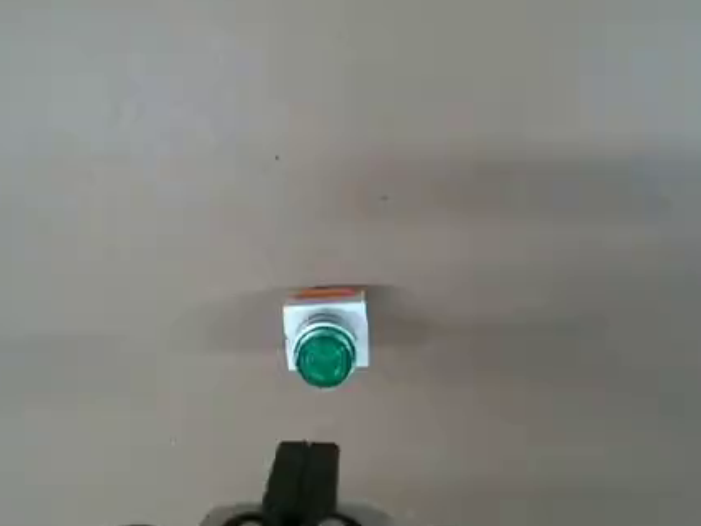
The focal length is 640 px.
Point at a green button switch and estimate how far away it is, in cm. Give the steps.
Location: (325, 358)
Opposite edges: (325, 324), (325, 386)
Size in pixels = 386 - 324 = 62 px
Real size ~ 2.5 cm
Depth = focal length * real size / size in pixels = 640 * 2.5 / 62 = 25.8 cm
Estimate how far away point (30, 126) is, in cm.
30.5
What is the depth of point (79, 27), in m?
0.297
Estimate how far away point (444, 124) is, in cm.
30.7
